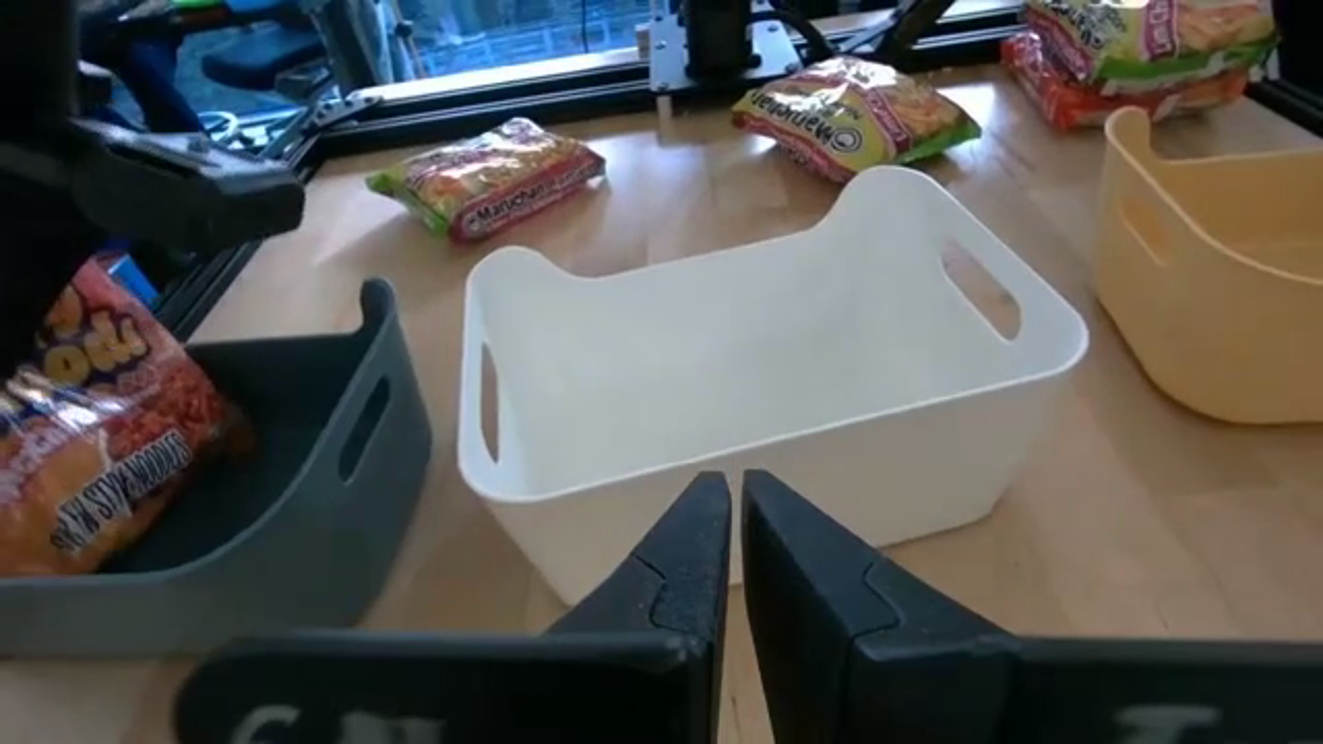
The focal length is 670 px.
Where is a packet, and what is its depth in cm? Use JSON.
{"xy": [488, 178], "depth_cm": 44.4}
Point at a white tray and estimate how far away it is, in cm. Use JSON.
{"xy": [792, 354], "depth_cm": 32.3}
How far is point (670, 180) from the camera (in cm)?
47.9
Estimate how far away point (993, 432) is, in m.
0.205
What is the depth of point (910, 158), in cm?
42.5
